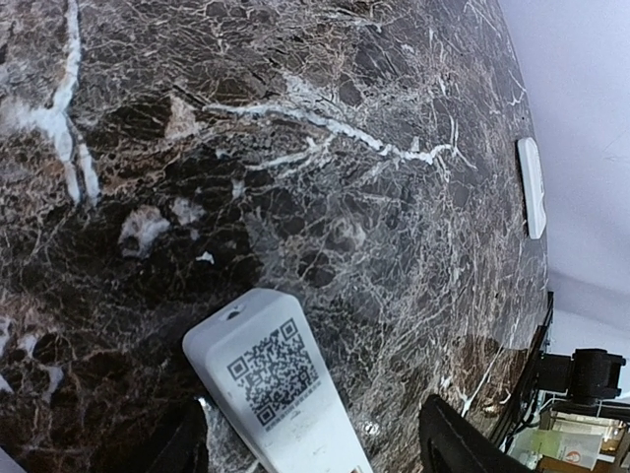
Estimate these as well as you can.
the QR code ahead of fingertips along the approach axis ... 0.3 inches
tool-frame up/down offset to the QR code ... Up: 0.4 inches
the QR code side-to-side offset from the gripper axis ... Left: 0.4 inches
